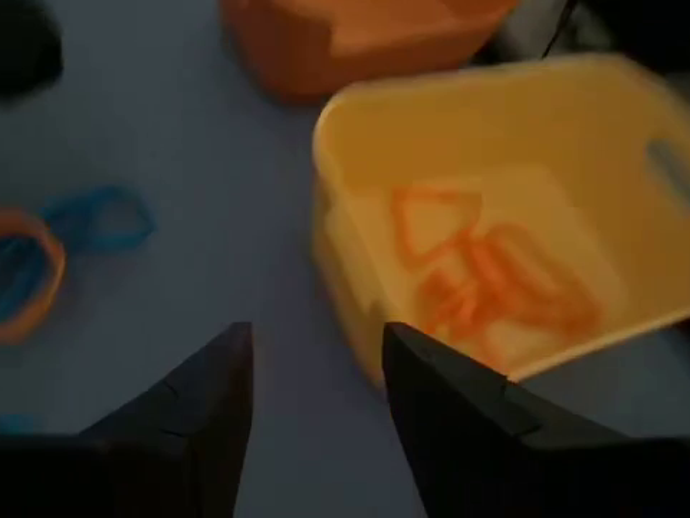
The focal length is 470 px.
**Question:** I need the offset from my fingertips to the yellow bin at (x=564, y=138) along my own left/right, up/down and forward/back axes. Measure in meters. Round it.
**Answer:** right: 0.17; up: 0.03; forward: 0.20

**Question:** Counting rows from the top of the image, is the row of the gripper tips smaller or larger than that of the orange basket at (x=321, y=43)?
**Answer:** larger

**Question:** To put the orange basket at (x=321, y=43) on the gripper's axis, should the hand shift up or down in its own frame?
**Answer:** up

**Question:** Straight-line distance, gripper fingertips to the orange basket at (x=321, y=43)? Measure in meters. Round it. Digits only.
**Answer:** 0.21

